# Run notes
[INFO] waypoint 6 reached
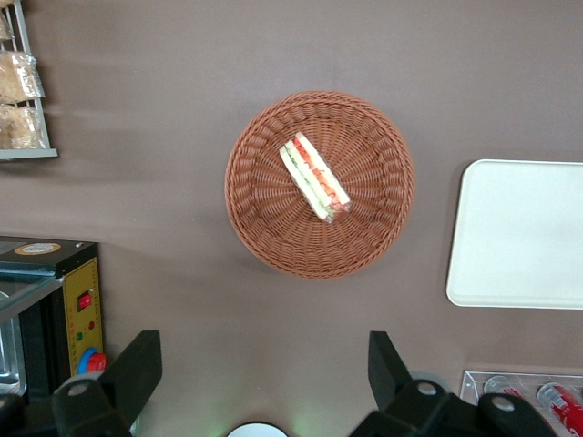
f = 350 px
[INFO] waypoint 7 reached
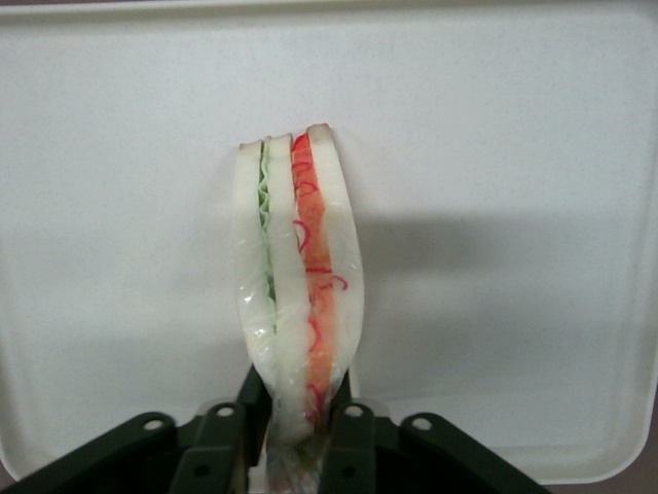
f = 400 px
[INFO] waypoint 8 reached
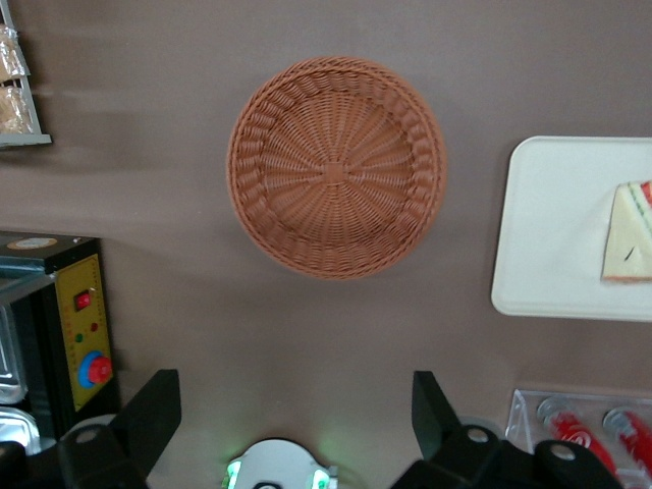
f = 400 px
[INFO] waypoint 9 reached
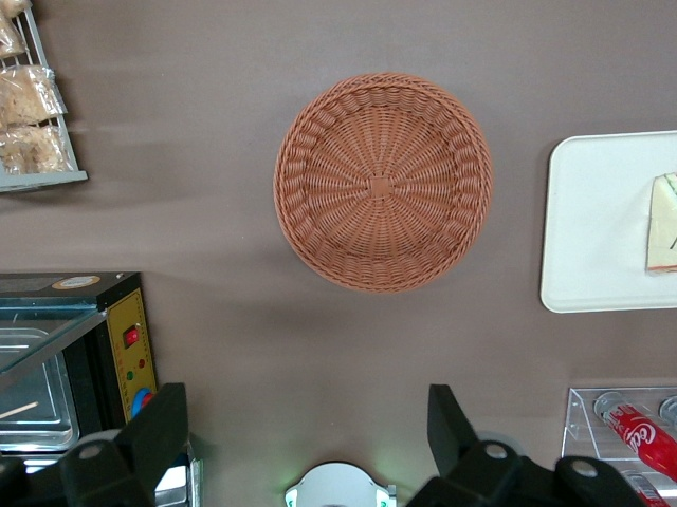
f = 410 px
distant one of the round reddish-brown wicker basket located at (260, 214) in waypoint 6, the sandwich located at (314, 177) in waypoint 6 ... the round reddish-brown wicker basket
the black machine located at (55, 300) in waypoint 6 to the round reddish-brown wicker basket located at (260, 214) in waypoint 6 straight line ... 329 millimetres
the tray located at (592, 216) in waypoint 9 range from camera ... 604 millimetres
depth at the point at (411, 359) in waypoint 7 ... 230 millimetres
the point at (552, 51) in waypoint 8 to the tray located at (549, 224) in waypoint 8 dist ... 232 millimetres
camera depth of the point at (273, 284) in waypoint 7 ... 140 millimetres
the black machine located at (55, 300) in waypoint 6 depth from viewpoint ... 510 millimetres
